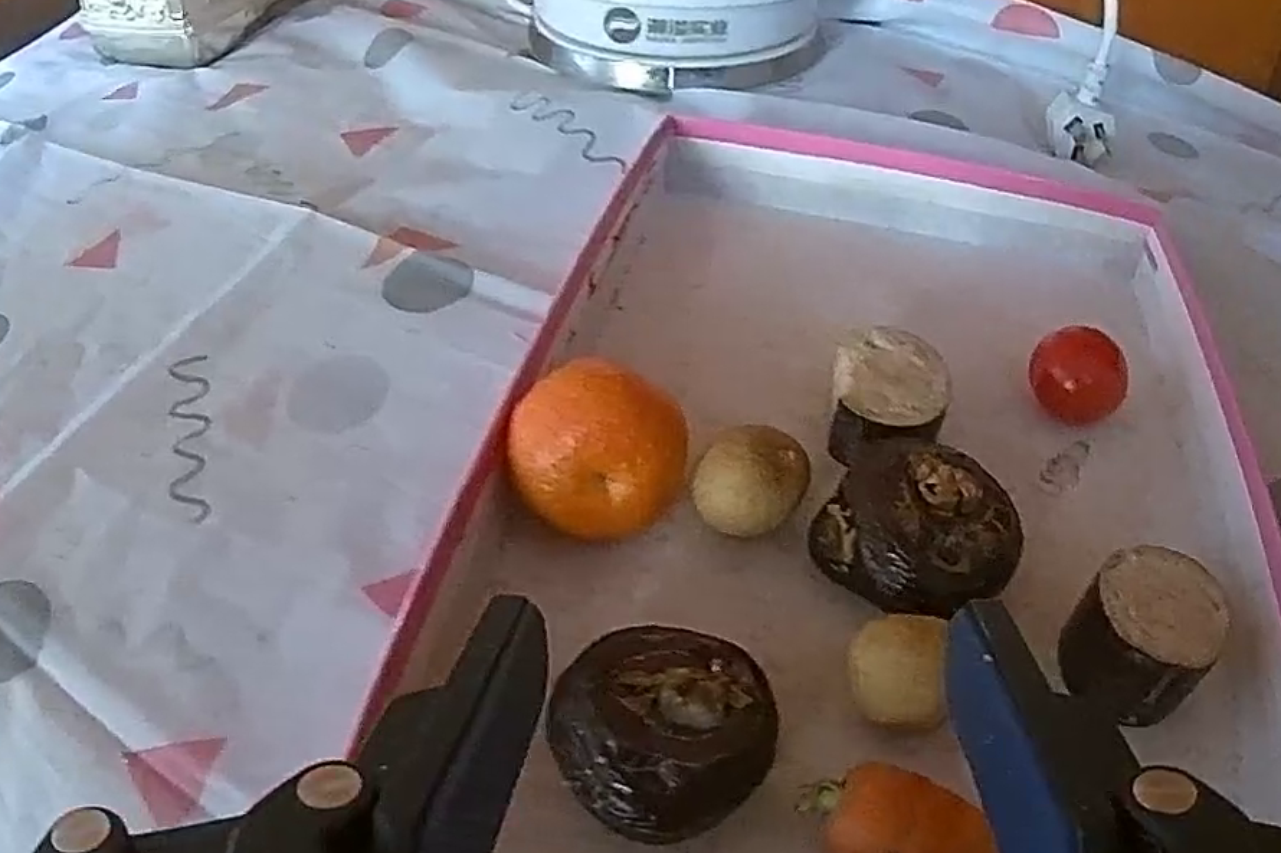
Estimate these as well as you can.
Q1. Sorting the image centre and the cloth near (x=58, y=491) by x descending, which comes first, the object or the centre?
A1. the centre

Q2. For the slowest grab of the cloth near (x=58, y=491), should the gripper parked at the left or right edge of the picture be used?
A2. right

